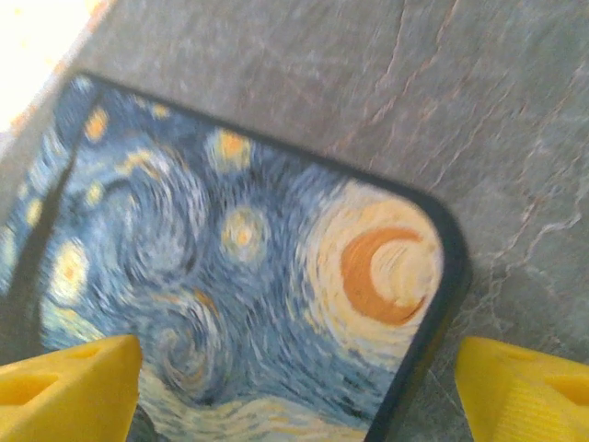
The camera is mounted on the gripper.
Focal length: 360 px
how much further back is the spot at pixel column 311, row 141 compared to the spot at pixel column 112, row 97
Use centimeters. A rough figure will do.
=> About 4 centimetres.
What's the depth of the painted tin at pixel column 249, row 277 in this frame in centimeters? A rough figure will do.
=> About 9 centimetres.
How far away does the spot at pixel column 404, row 27 sit from the point where this was shot in centimeters? A rough figure will do.
=> About 17 centimetres.
Could you figure out which of the spot at pixel column 48, row 391 and the spot at pixel column 156, row 50 is farther away?
=> The spot at pixel column 156, row 50.
Where along the depth axis is the spot at pixel column 118, row 134, counting from the camera in centimeters? A rough figure will do.
=> About 13 centimetres.
From this vantage point, how far off is the spot at pixel column 257, row 424 in centimeters? A rough figure will do.
=> About 8 centimetres.
